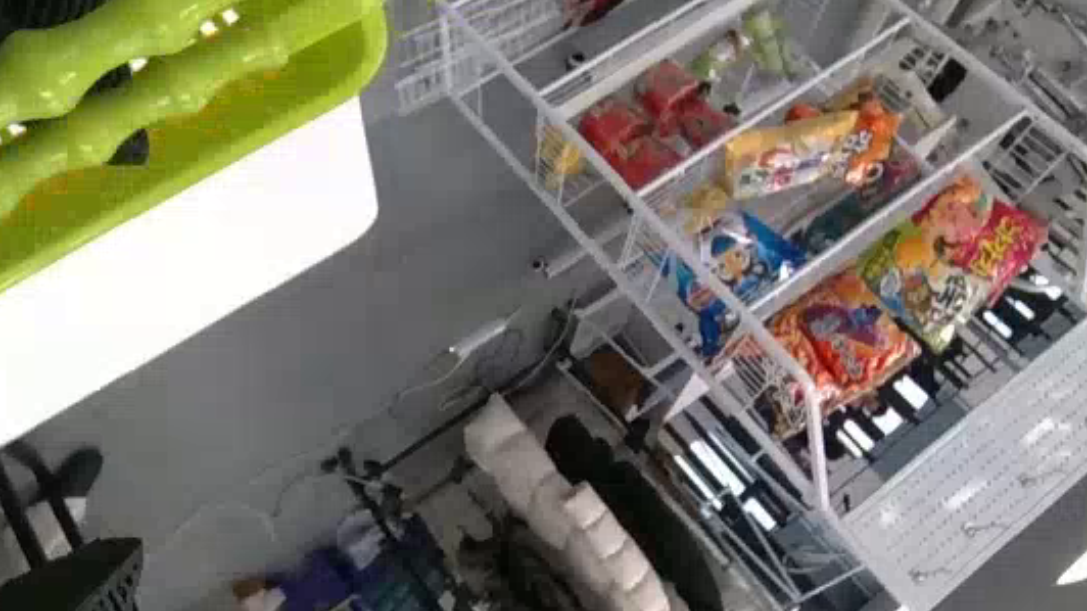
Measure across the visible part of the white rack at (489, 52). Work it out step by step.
Actual span ≈ 76.5 cm
Edge pixels: (661, 340), (938, 31)
Span in the image = √((938 - 661)² + (340 - 31)²) = 415 px
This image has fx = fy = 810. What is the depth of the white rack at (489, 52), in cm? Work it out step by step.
Distance = focal length × actual span / span in the image = 810 × 76.5 / 415 = 149.3 cm
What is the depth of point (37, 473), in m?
2.061
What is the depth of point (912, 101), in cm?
330.6
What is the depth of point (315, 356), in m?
2.588
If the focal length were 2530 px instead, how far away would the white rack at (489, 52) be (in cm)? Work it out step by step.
Distance = focal length × actual span / span in the image = 2530 × 76.5 / 415 = 466.4 cm
